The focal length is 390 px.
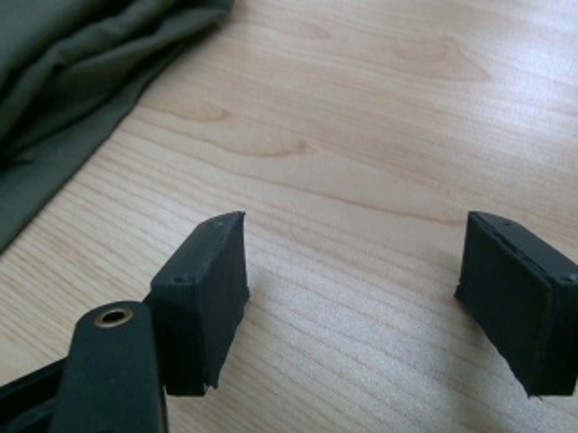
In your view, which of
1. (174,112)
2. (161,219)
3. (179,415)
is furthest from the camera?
(174,112)

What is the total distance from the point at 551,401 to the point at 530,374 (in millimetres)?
37

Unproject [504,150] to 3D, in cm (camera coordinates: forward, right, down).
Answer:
(12.7, 7.3, -2.2)

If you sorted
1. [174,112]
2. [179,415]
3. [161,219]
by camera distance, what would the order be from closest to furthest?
1. [179,415]
2. [161,219]
3. [174,112]

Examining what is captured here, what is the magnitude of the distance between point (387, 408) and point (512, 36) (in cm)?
15.4

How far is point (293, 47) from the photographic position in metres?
0.17

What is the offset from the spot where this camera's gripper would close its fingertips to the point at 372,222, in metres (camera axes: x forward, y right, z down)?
(0.009, 0.008, -0.004)

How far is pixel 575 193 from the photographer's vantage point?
0.12 metres

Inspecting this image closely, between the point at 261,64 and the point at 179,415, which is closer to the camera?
the point at 179,415

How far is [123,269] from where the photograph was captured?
0.12m

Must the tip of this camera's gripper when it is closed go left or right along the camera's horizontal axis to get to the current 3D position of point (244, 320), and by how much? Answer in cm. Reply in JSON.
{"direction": "left", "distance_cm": 3.1}

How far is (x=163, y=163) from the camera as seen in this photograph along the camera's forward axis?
0.14m

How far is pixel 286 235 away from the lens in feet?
0.40

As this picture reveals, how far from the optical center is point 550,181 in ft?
0.39

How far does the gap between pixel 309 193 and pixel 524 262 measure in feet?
0.24

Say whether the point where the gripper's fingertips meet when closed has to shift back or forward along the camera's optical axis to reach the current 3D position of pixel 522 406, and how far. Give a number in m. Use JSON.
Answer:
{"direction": "back", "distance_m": 0.022}

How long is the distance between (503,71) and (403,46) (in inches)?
1.61

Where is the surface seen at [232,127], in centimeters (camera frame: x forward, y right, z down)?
(14.8, -2.1, -3.3)

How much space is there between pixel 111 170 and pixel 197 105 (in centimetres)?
4.0

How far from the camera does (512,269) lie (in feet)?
0.23

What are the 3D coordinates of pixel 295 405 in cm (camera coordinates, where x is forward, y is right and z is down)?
(9.6, 0.2, 4.6)

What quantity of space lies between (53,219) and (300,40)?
11.8 cm

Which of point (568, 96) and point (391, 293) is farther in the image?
point (568, 96)

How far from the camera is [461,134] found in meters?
0.13

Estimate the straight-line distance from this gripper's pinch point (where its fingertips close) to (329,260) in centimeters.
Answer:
1.0

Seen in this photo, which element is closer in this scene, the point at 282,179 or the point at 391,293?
the point at 391,293

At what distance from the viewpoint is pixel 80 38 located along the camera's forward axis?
0.507 feet
